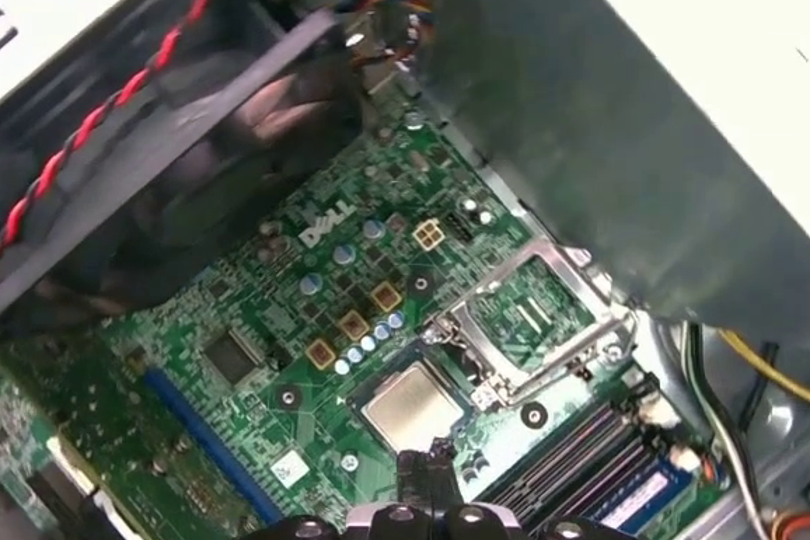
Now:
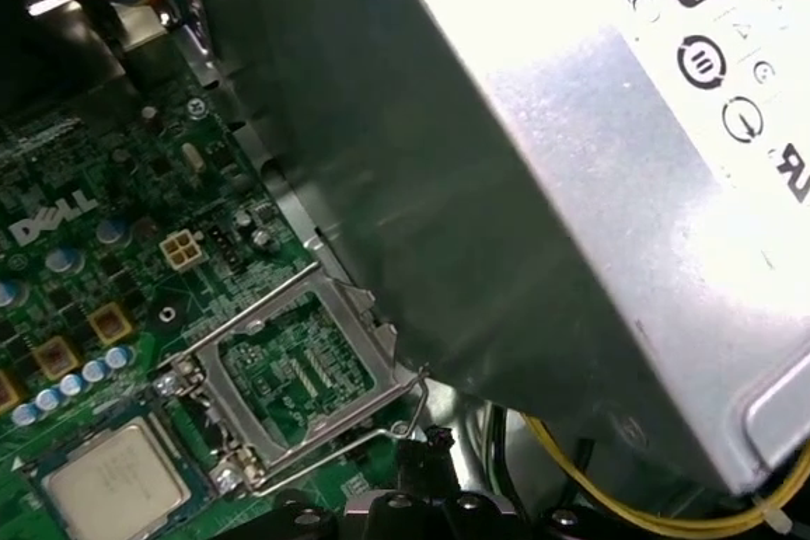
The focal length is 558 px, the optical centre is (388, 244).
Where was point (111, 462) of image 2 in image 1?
[404, 394]
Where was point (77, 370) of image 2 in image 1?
[371, 333]
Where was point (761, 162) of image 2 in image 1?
out of view
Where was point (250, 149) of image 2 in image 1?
[457, 144]
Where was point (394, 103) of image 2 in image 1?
[657, 150]
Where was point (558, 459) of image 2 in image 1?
[753, 361]
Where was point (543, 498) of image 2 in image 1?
[737, 394]
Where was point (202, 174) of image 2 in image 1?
[428, 172]
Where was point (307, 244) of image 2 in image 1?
[514, 213]
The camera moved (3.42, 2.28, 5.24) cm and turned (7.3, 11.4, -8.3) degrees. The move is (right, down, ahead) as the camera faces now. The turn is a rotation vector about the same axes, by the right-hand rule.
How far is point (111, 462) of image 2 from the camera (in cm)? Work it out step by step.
Same point in image 1: (404, 394)
Lens distortion: small
Corrected for the turn = (404, 394) rotated by (-7.3, -11.4, 8.3) degrees = (262, 469)
Shift in x = 262 - 111 = 151 px
Pixels from centre = 262 - 388 = -126 px
Depth = (focal length · move right - pixels from centre · move ahead) / shift = (558 · 3.42 - (-126) · 5.24) / 151 = (1908.36 - (-660.24)) / 151 = 2568.6 / 151 = 17.0 cm
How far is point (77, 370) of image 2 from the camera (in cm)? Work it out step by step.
Same point in image 1: (371, 333)
Lens distortion: small
Corrected for the turn = (371, 333) rotated by (-7.3, -11.4, 8.3) degrees = (237, 400)
Shift in x = 237 - 77 = 160 px
Pixels from centre = 237 - 388 = -151 px
Depth = (focal length · move right - pixels from centre · move ahead) / shift = (558 · 3.42 - (-151) · 5.24) / 160 = (1908.36 - (-791.24)) / 160 = 2699.6 / 160 = 16.9 cm
